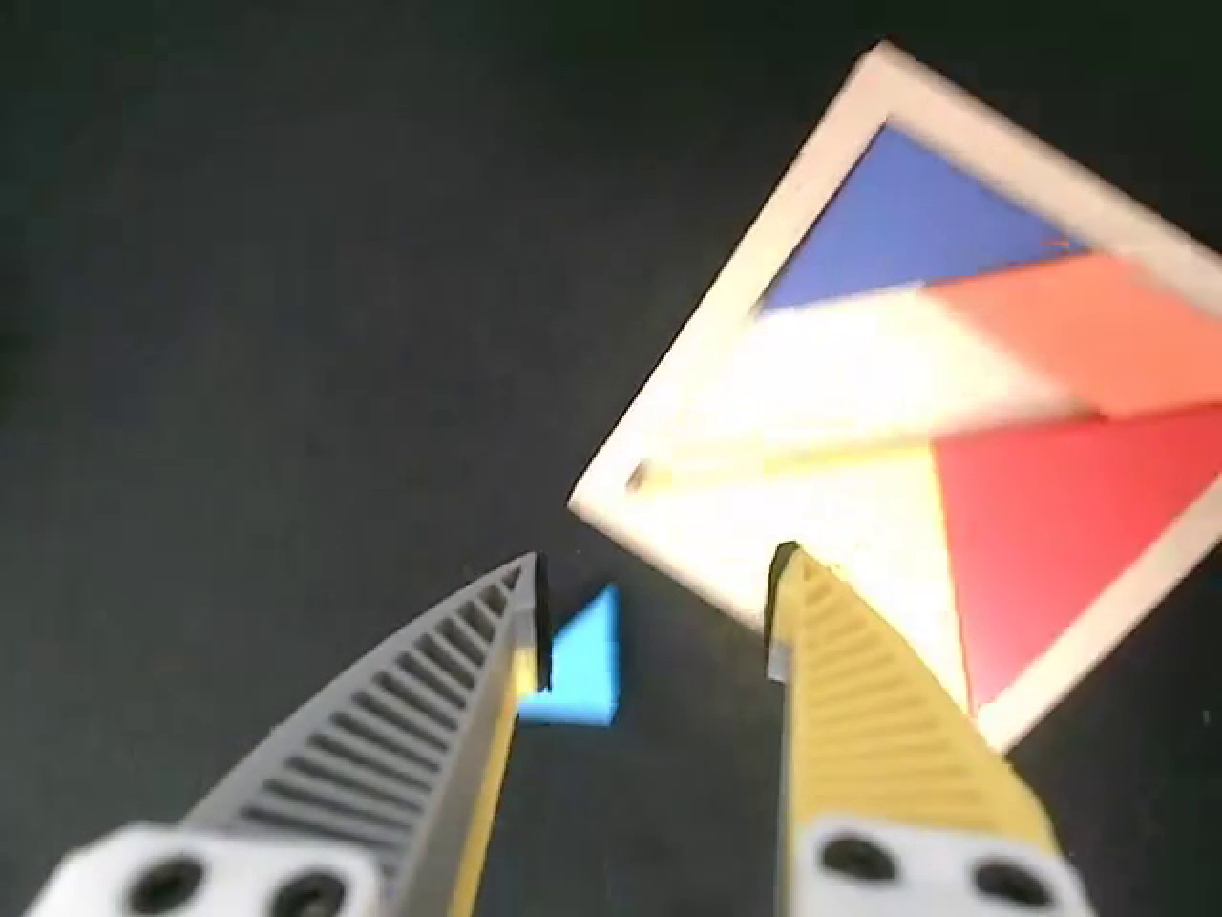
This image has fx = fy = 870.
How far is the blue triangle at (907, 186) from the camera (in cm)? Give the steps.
Real size: about 3.1 cm
Endpoints: (898, 130), (924, 281)
Size in pixels = sqrt((924 - 898)^2 + (281 - 130)^2) = 153 px
Distance = focal length * real size / size in pixels = 870 * 3.1 / 153 = 17.6 cm
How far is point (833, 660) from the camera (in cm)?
10.8
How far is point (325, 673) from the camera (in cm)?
24.7
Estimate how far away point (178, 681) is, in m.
0.259
